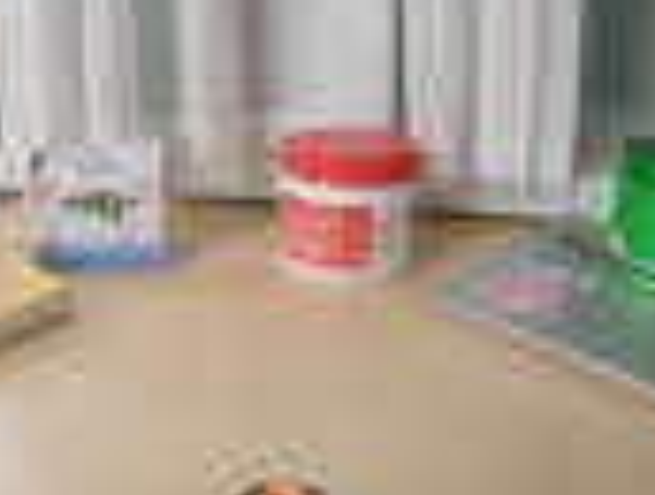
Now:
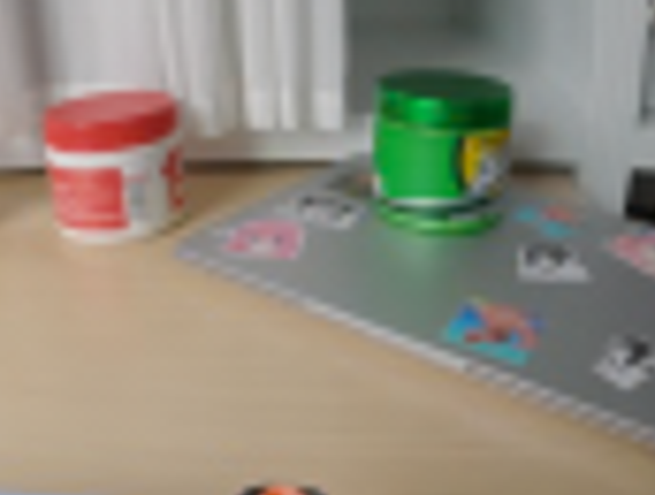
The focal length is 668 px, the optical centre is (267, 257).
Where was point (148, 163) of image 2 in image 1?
[397, 205]
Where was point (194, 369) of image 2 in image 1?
[482, 421]
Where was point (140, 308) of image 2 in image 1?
[404, 355]
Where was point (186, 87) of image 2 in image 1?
[429, 131]
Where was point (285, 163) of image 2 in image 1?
[504, 217]
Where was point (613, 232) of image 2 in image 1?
out of view
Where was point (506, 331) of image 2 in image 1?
out of view
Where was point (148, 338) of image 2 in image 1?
[424, 387]
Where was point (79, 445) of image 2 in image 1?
out of view
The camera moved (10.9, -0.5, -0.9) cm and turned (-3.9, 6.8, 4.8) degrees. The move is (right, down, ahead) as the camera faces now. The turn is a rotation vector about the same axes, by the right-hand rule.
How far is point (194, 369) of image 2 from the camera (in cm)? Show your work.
In image 1: (482, 421)
Lens distortion: too large to triangulate
Estimated depth ≈ 33.0 cm
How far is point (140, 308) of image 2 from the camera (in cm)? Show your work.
In image 1: (404, 355)
Lens distortion: small
Corrected for the turn = (404, 355) rotated by (3.9, -6.8, -4.8) degrees = (328, 299)
Parallax in x = 328 − 140 = 188 px
Pixels from centre = 328 − 267 = 61 px
Depth = (focal length × move right − pixels from centre × move ahead) ÷ parallax = (668 × 10.9 − 61 × (-0.9)) ÷ 188 = (7281.2 − (-54.9)) ÷ 188 = 7336.1 ÷ 188 = 39.0 cm
